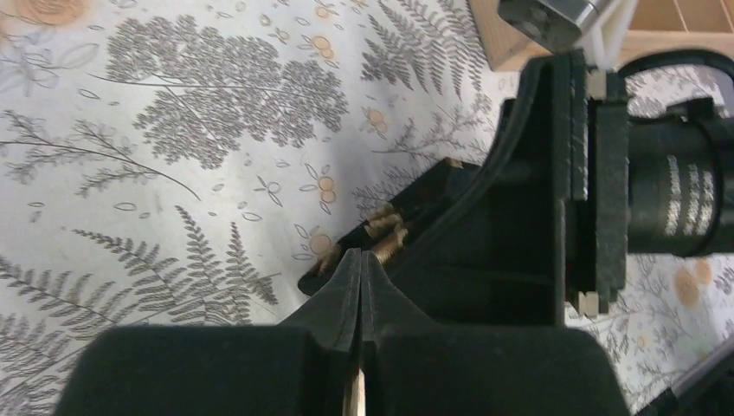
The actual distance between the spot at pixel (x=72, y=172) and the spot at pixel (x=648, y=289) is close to 43.6cm.
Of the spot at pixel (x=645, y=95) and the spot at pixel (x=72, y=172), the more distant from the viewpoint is the spot at pixel (x=645, y=95).
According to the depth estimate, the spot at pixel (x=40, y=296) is 15.9cm from the camera.
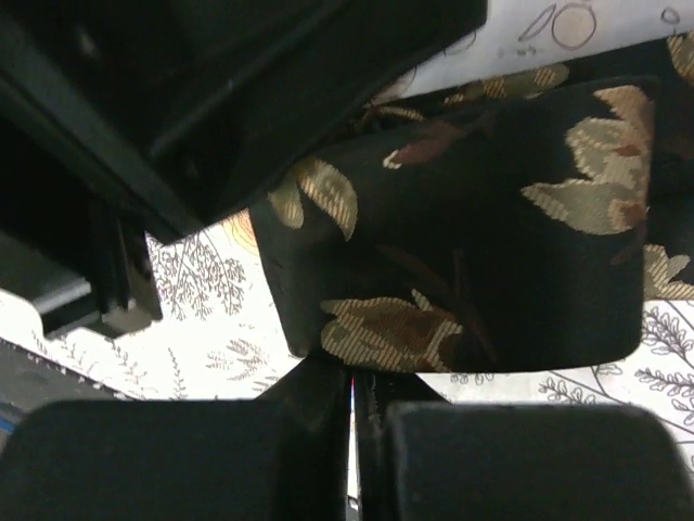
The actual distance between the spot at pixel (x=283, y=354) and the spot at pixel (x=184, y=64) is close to 11.2cm.
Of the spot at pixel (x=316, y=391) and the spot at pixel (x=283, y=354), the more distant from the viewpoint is the spot at pixel (x=283, y=354).
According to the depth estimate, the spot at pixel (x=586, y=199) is 7.5cm from the camera.
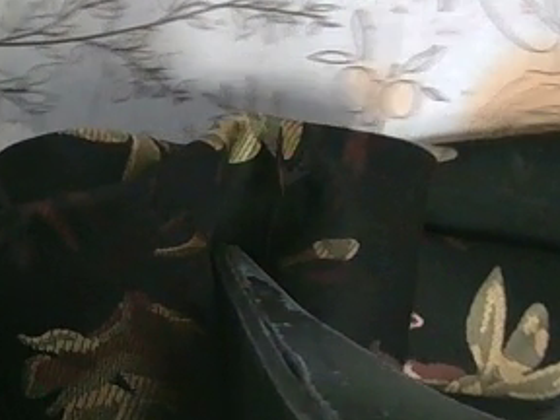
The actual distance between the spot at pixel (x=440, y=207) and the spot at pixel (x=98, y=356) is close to 8.6cm.
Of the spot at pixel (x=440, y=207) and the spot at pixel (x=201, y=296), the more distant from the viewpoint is the spot at pixel (x=440, y=207).
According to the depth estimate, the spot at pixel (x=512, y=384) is 18.6cm from the camera.
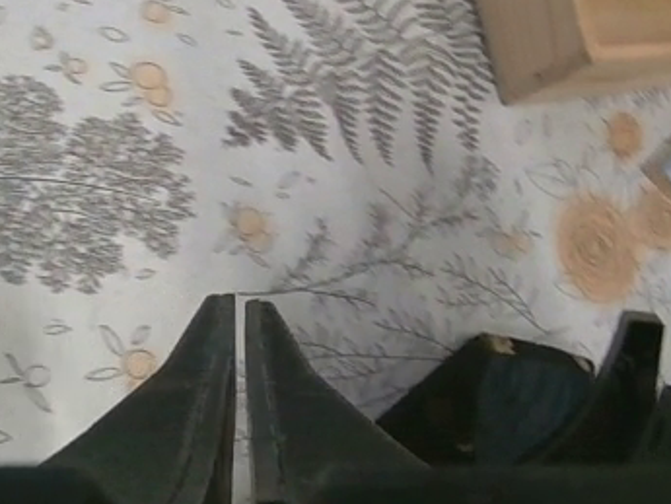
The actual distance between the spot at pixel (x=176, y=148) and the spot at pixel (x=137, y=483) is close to 21.5cm.
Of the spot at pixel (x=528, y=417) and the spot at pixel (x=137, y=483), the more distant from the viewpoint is the spot at pixel (x=528, y=417).
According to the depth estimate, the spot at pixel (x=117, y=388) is 25.4cm from the camera.
